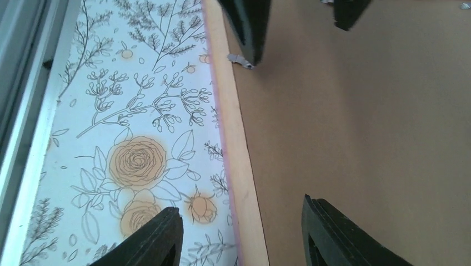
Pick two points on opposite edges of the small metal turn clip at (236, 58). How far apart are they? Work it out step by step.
Actual span ≈ 2.2 cm
Edges: (228, 55), (253, 66)
Span in the image = √((253 − 228)² + (66 − 55)²) = 27 px
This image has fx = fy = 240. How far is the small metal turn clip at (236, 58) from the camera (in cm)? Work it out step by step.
Depth = focal length × actual span ÷ span in the image = 240 × 2.2 ÷ 27 = 19.6 cm
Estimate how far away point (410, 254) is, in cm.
16.4
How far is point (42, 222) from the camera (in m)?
0.145
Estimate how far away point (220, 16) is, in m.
0.214
